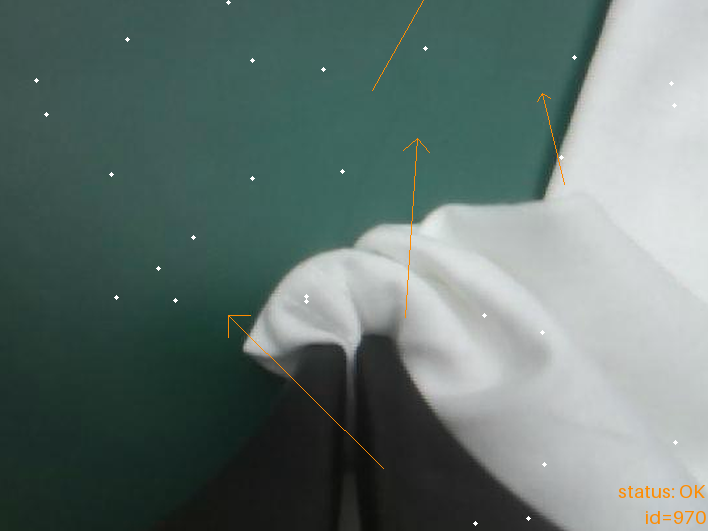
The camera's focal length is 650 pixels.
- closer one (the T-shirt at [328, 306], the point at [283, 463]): The point at [283, 463].
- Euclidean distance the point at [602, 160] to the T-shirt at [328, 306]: 63 millimetres.
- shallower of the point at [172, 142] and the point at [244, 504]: The point at [244, 504].
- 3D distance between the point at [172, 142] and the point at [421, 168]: 47 millimetres.
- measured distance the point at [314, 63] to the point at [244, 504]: 83 millimetres.
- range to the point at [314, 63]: 123 millimetres.
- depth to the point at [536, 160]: 128 millimetres.
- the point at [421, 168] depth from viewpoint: 124 millimetres.
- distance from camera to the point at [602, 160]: 131 millimetres.
